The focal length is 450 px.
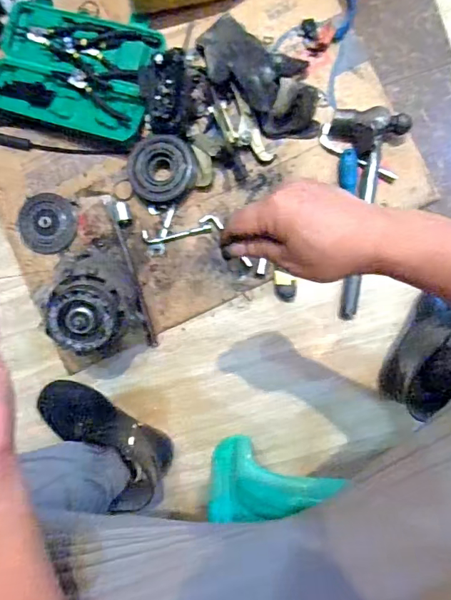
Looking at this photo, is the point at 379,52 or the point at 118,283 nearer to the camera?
the point at 118,283

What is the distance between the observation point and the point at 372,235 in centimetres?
31.2

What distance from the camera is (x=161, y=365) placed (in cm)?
77.8

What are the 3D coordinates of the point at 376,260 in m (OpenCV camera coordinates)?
(0.107, -0.028, 0.317)

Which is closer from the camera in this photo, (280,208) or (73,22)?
(280,208)

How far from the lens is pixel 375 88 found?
2.454 feet

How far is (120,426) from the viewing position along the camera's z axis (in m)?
0.71

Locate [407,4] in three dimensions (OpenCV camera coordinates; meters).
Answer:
(0.312, -0.506, 0.763)

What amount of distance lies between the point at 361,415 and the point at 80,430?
0.45m

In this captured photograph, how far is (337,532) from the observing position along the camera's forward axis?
35.8cm

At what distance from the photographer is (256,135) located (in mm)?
746

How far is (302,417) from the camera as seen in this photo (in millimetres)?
752

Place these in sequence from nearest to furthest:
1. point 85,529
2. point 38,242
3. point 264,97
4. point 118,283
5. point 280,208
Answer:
point 280,208, point 85,529, point 118,283, point 264,97, point 38,242

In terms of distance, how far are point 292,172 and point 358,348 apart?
31.7 centimetres

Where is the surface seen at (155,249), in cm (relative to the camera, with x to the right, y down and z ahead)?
(-12.1, -8.9, 77.4)

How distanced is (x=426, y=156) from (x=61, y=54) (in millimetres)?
659

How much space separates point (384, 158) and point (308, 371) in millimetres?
379

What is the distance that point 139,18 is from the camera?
0.78 metres

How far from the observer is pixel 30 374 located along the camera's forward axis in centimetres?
81.4

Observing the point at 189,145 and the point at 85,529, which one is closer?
the point at 85,529

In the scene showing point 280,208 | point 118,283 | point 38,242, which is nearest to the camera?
point 280,208

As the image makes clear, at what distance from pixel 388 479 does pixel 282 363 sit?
40.6 centimetres

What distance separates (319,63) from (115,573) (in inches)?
30.72
